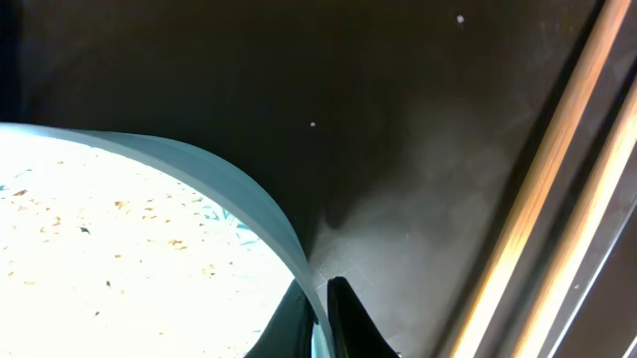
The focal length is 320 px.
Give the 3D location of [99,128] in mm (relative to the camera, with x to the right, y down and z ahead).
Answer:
(-68, -16, 98)

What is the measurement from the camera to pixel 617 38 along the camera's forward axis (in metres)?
0.09

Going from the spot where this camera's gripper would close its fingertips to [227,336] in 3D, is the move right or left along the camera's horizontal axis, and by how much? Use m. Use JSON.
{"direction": "left", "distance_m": 0.032}

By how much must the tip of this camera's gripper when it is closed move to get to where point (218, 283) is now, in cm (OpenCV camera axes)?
(-3.3, 0.1, 1.1)

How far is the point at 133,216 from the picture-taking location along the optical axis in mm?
98

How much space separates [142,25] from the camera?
88 millimetres

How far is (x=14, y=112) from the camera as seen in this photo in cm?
9.5

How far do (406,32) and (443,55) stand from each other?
1.3 centimetres

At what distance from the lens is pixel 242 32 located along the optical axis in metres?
0.09

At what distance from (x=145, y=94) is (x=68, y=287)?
7.1 centimetres

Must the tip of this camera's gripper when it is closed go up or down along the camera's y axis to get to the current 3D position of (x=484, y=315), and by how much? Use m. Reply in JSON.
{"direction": "down", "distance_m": 0.020}

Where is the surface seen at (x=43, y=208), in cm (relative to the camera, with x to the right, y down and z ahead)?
(-8.4, 0.9, 9.7)

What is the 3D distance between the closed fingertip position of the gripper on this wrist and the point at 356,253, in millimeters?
25

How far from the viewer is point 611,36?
0.297 ft

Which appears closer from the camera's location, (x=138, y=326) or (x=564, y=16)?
(x=564, y=16)

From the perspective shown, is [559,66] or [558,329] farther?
[558,329]

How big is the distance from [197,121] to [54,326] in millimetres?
90

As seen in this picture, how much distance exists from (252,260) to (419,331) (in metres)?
0.07

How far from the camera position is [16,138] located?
91mm

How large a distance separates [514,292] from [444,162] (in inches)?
2.47

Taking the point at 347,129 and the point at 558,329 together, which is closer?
the point at 347,129

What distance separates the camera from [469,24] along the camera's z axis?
0.09m

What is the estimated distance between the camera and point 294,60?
0.09 meters

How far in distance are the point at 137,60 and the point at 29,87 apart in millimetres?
33

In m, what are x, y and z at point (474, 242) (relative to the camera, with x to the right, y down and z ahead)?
(0.054, 0.022, 0.114)
